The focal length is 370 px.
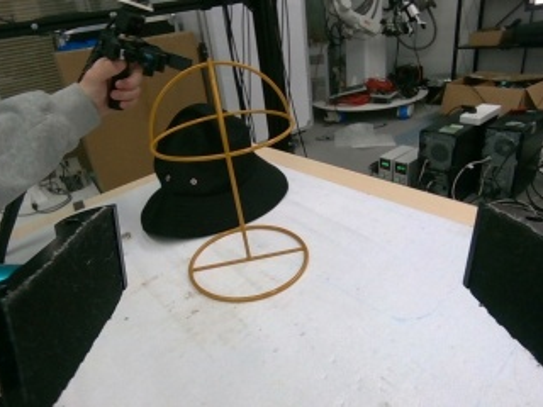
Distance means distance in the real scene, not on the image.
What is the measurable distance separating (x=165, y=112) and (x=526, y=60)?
2906mm

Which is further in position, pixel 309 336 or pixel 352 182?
pixel 352 182

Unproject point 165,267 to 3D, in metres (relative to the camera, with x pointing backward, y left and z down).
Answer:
(-0.499, 0.146, 0.087)

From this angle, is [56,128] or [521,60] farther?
[521,60]

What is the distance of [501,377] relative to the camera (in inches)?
11.88

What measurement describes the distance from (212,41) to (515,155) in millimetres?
1716

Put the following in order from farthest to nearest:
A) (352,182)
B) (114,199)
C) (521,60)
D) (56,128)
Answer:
1. (521,60)
2. (114,199)
3. (352,182)
4. (56,128)

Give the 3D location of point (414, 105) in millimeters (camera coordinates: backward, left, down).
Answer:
(-3501, -1334, -912)

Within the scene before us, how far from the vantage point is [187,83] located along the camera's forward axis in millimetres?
2239

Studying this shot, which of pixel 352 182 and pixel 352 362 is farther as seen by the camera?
pixel 352 182

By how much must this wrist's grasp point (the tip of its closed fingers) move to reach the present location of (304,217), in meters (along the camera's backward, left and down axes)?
(-0.452, -0.046, 0.013)

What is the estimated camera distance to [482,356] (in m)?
0.319

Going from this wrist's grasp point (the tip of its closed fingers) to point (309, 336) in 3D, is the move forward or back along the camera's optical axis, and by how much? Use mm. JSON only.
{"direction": "forward", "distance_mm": 250}

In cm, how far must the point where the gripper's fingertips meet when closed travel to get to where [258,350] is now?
27.9

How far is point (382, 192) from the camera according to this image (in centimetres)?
61.9

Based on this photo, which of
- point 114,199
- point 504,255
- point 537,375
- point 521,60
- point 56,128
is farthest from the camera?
point 521,60

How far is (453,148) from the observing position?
1670 millimetres

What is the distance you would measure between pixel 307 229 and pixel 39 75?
2.948 metres

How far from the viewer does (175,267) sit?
49.6cm

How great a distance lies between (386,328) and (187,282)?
24.1 cm

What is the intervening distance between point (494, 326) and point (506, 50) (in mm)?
3562

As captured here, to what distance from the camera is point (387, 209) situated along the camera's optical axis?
21.85 inches

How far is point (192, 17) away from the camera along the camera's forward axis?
2274mm

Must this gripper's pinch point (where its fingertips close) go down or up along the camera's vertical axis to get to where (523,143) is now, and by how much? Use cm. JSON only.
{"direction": "up", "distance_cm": 26.7}

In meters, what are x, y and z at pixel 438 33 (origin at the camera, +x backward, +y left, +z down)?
(-3.456, -1.536, -1.573)

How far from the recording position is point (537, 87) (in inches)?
92.81

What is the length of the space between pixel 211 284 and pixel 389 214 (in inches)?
10.78
